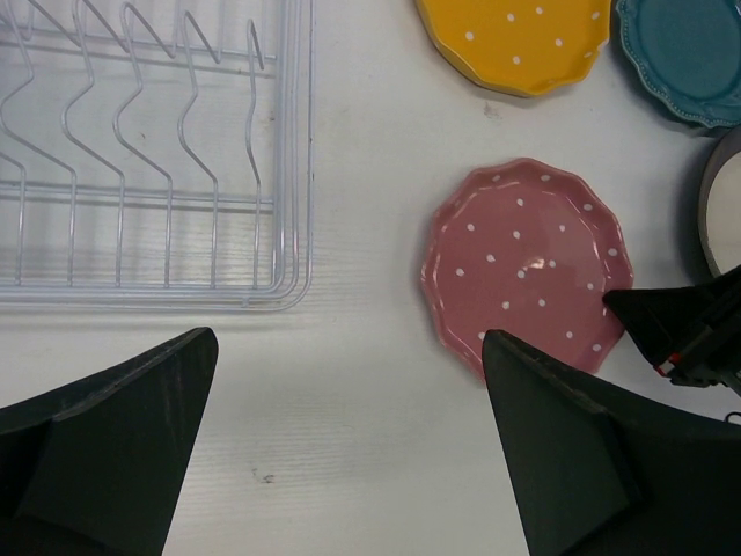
[request] Measured only along the gripper's pointing direction, how far away from the fingertips is the pink plate at (526, 251), in inches? No need to be exact. Just the number.
[reply] 7
[request] Fingertips: closer than 4.7 inches to the dish rack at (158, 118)? True or false?
[reply] False
[request] Is the target, the yellow plate at (515, 46), left or right of where the fingers are?
[reply] right
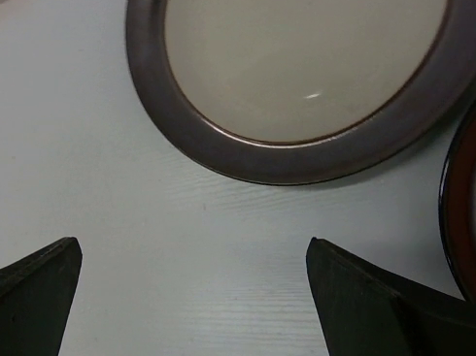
[request] Measured only along the gripper's pointing direction, how far away from the fingertips is the dark-rimmed plate at (471, 29), in inches? No need to be exact. Just the number.
[reply] 4
[request] Is the target, the dark-rimmed plate at (471, 29), left or right of where the fingers are?
[reply] right
